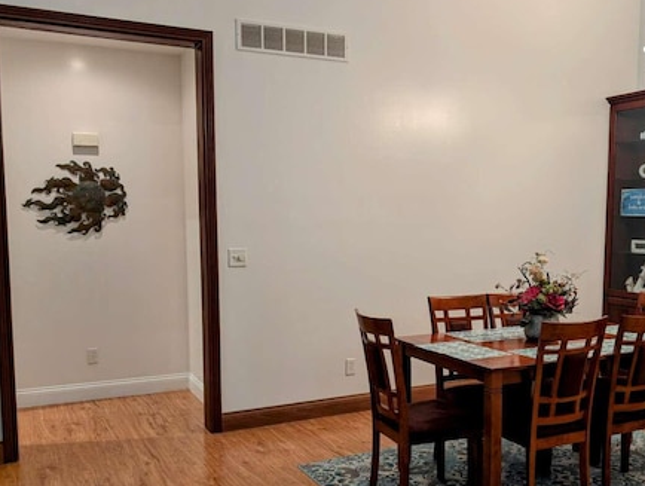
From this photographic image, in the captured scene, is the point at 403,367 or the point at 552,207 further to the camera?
the point at 552,207

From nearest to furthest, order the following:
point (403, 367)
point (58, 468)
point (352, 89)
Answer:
point (403, 367)
point (58, 468)
point (352, 89)

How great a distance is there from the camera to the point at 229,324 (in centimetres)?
456

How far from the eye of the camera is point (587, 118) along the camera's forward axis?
18.8 ft

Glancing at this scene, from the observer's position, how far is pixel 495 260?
5414 millimetres

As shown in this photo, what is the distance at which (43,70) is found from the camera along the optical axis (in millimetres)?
5261

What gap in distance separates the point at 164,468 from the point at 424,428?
161 centimetres

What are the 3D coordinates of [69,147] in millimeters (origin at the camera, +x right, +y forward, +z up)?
(-1863, 5346, 694)

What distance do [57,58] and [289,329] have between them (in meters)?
2.62

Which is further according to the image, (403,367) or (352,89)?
(352,89)

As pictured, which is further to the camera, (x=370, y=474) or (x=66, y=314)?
(x=66, y=314)

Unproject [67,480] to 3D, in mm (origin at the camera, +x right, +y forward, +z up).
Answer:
(-1365, 3767, -1279)

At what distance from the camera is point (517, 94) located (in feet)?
17.8

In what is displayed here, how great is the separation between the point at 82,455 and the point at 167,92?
112 inches

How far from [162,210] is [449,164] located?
7.50 feet

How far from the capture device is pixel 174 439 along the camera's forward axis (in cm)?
443

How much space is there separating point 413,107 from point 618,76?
204 centimetres

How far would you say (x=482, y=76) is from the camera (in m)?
5.28

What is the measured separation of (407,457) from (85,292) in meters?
3.24

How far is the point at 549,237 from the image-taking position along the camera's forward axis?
18.4 feet

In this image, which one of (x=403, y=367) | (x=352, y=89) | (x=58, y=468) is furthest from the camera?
(x=352, y=89)

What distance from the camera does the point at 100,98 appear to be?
17.8 feet

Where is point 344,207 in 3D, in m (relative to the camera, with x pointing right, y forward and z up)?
(0.15, 4.87, 0.24)
